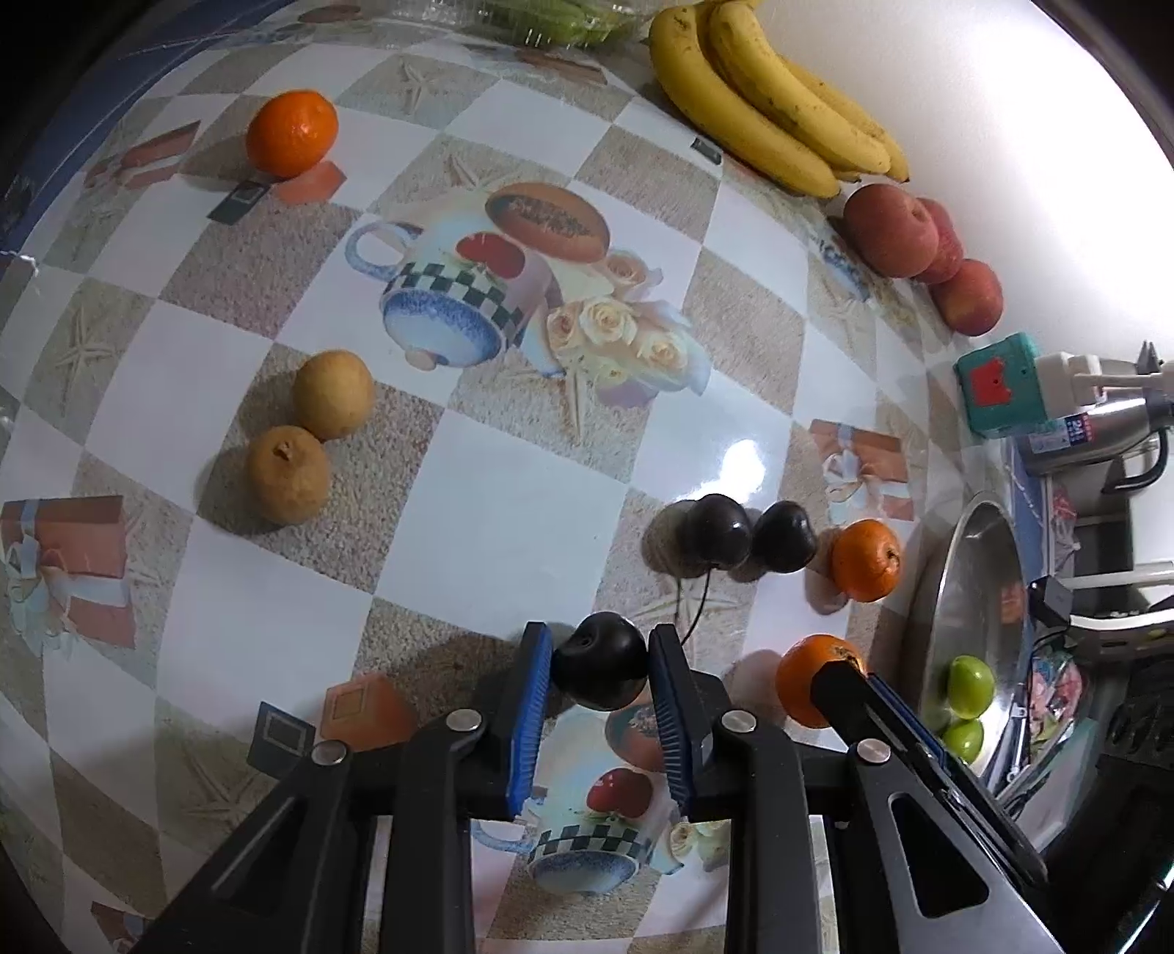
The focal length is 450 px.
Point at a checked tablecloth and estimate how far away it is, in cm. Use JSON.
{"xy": [513, 470], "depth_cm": 14.0}
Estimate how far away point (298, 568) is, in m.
0.11
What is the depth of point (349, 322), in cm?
12.3
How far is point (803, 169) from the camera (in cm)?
19.6
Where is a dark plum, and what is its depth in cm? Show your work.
Pixel: (599, 661)
Edges: (570, 698), (638, 630)
Size in pixels = sqrt((638 - 570)**2 + (698 - 630)**2) = 96 px
True size ~ 2.7 cm
Depth = focal length * true size / size in pixels = 450 * 2.7 / 96 = 12.7 cm
